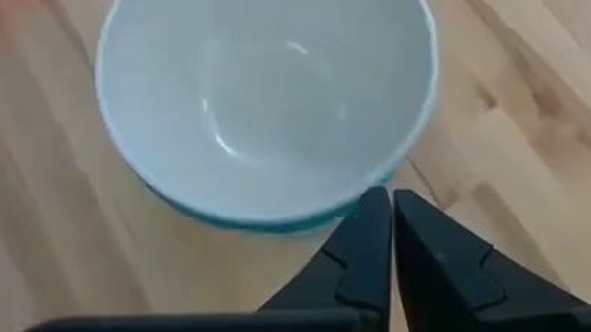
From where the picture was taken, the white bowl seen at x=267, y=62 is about 27.0 centimeters away.
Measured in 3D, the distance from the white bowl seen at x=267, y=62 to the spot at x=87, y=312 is 24.3 centimeters.
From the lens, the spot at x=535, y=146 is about 35.8 centimeters away.
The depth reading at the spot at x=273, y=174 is 24.7 centimeters.
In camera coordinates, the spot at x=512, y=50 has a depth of 37.5 centimeters.
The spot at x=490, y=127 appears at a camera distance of 36.6 centimeters.
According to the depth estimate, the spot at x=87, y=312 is 38.5 centimeters from the camera.
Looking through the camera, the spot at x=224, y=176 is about 23.6 centimeters away.
